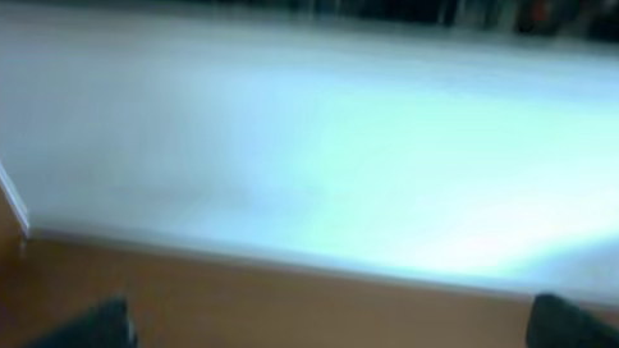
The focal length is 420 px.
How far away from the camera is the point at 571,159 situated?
49.7 centimetres

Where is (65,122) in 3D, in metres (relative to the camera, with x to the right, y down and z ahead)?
(-0.341, -0.073, 0.601)

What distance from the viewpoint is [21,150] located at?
25.67 inches

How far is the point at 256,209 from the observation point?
0.64 metres

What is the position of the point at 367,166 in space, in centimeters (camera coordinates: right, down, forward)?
(7.9, -1.0, 55.6)

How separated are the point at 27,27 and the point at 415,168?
511 millimetres

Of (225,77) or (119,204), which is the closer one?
(225,77)

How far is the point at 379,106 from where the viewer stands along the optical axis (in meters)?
0.50

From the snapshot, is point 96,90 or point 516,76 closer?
point 516,76

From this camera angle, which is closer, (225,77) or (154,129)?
(225,77)

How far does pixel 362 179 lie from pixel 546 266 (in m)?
0.33

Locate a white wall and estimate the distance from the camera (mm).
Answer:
(371,158), 545 mm

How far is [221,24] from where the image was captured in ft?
1.54

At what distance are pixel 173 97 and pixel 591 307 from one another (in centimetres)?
71.2

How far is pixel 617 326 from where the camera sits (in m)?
0.61

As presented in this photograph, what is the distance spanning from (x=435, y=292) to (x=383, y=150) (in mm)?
281

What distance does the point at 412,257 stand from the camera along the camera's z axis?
2.143 ft

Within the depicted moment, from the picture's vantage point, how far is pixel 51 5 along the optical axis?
1.650 feet
